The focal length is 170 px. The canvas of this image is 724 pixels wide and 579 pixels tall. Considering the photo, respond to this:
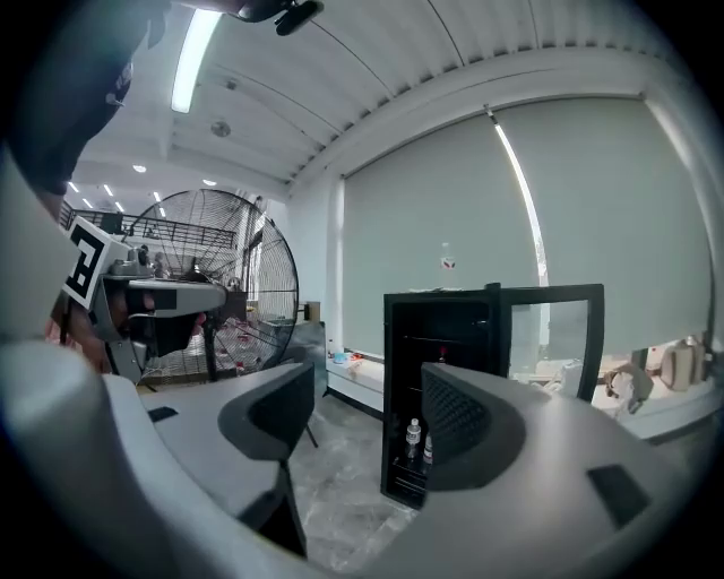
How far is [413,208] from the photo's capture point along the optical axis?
4.161ft

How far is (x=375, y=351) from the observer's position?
1.48m

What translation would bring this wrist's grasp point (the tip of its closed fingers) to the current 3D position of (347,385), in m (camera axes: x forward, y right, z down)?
(1.314, -0.136, 0.828)

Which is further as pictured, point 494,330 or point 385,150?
point 385,150

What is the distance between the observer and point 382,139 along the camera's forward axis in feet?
4.36

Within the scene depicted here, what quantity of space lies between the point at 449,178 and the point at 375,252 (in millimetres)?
864

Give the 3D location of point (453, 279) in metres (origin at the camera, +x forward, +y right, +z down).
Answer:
(1.082, 0.609, -0.056)

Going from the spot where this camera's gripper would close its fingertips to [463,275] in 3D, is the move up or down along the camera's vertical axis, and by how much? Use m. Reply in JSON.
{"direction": "up", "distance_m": 0.138}

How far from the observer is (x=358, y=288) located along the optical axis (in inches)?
63.84

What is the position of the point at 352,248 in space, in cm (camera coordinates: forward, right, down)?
(169.2, -11.4, -40.4)

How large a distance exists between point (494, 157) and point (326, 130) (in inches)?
66.78

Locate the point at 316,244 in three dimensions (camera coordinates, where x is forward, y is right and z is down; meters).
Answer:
(1.801, -0.520, -0.475)

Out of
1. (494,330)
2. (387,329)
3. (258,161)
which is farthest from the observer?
(258,161)

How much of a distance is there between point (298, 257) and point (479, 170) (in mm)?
2031

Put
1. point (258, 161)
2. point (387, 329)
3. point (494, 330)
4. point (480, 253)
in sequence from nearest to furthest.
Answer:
point (494, 330) → point (387, 329) → point (480, 253) → point (258, 161)

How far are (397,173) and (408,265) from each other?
2.827ft

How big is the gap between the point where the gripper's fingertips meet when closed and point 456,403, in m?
0.07

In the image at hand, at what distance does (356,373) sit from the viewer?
1349mm

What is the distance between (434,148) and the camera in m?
1.12

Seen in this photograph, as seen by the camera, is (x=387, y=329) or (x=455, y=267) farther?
(x=455, y=267)

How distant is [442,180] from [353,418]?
2.02m

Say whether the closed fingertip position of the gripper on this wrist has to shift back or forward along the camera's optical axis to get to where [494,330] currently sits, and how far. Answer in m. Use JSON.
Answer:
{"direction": "forward", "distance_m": 0.226}

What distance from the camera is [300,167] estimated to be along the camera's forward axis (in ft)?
6.71

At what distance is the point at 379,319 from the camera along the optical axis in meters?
1.46

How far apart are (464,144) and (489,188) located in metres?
0.45

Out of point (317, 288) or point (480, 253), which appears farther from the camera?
point (317, 288)

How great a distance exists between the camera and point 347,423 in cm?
114.4
